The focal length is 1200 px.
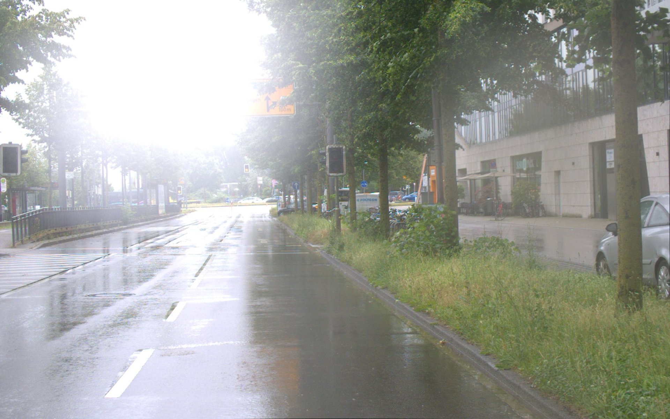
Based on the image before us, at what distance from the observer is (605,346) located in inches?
365

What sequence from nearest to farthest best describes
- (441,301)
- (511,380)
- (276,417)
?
(511,380), (441,301), (276,417)

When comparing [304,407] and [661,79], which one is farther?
[304,407]

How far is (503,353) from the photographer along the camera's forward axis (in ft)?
34.0

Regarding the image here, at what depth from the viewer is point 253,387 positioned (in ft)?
181

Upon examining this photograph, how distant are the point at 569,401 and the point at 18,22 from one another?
23429 mm

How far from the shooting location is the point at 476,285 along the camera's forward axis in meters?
15.1

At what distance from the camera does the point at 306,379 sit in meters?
55.4

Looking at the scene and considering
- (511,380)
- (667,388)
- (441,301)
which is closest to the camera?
(667,388)

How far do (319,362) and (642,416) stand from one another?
1924 inches

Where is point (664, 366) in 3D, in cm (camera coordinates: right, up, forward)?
(215, -103, 774)

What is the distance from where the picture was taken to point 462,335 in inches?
498

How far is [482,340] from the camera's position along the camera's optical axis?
38.0ft

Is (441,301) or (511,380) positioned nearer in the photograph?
(511,380)

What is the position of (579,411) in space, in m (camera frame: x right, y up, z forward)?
(1.61, -1.34, 7.79)

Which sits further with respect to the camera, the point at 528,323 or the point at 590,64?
the point at 590,64

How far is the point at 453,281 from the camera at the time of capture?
16.6 metres

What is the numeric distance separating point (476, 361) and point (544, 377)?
6.75ft

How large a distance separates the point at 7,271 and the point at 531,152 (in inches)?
1962

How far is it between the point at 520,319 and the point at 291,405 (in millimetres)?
44438

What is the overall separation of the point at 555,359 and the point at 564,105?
1114 cm

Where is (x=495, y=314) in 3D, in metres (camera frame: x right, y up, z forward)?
(1.68, -1.12, 12.33)

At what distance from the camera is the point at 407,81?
23.6 meters
